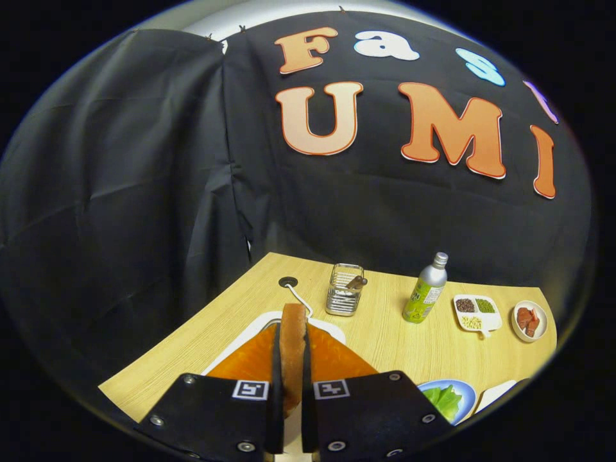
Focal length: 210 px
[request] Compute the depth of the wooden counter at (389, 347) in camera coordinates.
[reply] The depth of the wooden counter at (389, 347) is 33.4 cm.
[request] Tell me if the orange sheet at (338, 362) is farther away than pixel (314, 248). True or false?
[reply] false
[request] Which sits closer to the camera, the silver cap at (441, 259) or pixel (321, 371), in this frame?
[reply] Of the silver cap at (441, 259) and pixel (321, 371), the shallower in depth is pixel (321, 371).
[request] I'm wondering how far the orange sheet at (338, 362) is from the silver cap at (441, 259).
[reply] The Euclidean distance from the silver cap at (441, 259) to the orange sheet at (338, 362) measures 34.9 cm.
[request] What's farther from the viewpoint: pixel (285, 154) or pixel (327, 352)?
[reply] Checking pixel (285, 154) against pixel (327, 352), the farther from the camera turns out to be pixel (285, 154).
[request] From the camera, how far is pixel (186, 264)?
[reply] From the look of it, pixel (186, 264) is 69.1 cm from the camera.
